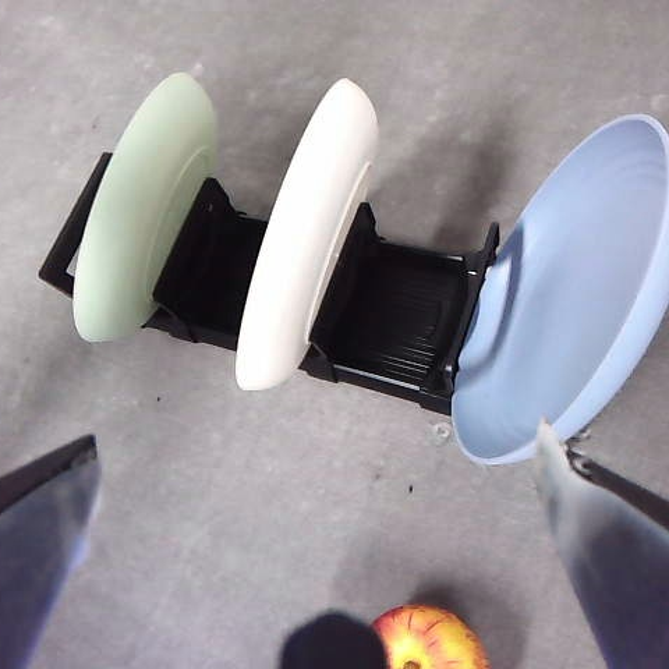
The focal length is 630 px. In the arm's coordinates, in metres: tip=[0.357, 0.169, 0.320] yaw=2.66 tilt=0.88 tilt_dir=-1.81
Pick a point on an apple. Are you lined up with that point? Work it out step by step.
Apple: pixel (423, 637)
Where the gripper would land if it went straight down: (451, 586)
Gap right in the image ≈ -0.012 m
Gap up in the image ≈ -0.030 m
Image right, in the arm's axes = (cos(yaw), sin(yaw)) = (cos(2.66), sin(2.66)) = (-0.886, 0.463)
Image up, in the arm's axes = (-sin(yaw), cos(yaw)) = (-0.463, -0.886)
Move = gap right × image right + gap up × image up = -0.012 × (-0.886, 0.463) + (-0.030) × (-0.463, -0.886) = (0.025, 0.021) m
Goal = tip + move = (0.357, 0.169) + (0.025, 0.021) = (0.382, 0.190) m
Distance to move = √(0.025² + 0.021²) = 0.033 m
Lined up (within 0.02 m)? 0.033 ≥ 0.02, so no
